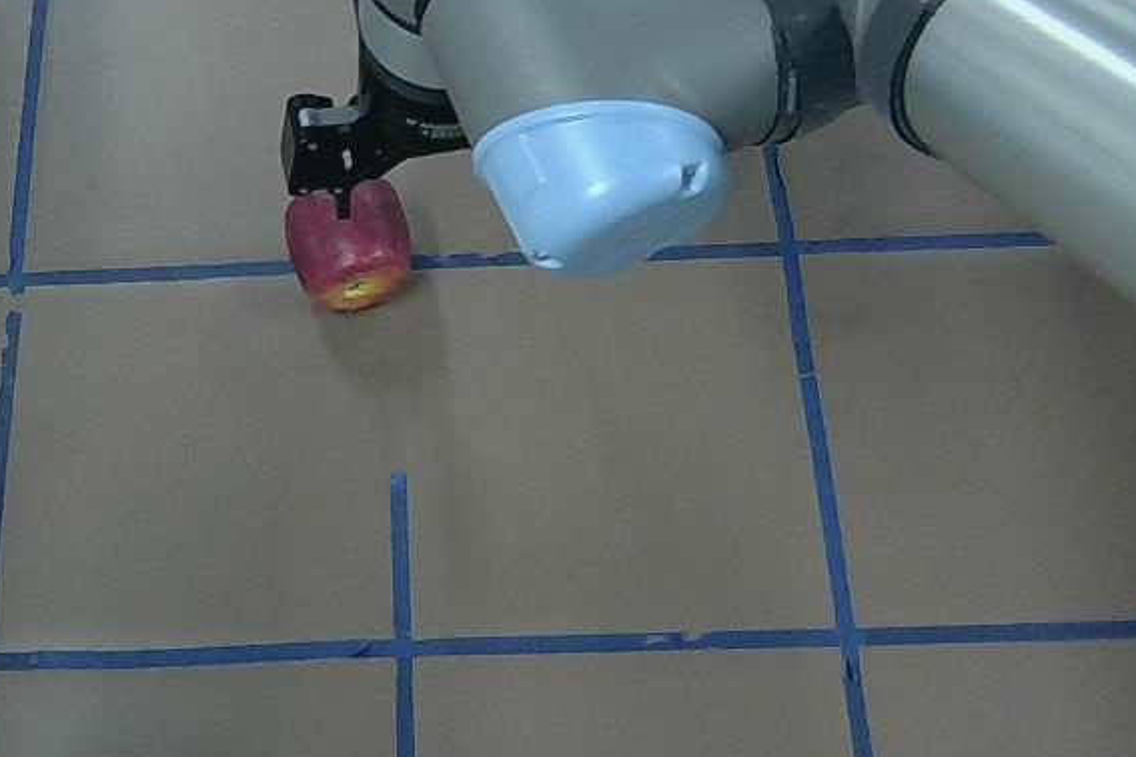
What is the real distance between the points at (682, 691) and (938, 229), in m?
0.34
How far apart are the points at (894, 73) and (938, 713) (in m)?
0.45
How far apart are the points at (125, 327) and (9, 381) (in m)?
0.08
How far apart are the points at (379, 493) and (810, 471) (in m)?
0.25
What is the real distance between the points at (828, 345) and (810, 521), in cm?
11.1
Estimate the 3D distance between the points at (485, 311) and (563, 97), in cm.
41.8
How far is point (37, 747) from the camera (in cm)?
77.4
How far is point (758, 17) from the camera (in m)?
0.46
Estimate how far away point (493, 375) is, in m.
0.85
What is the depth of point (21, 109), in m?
0.94
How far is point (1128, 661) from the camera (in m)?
0.77
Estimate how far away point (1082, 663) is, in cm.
76.6
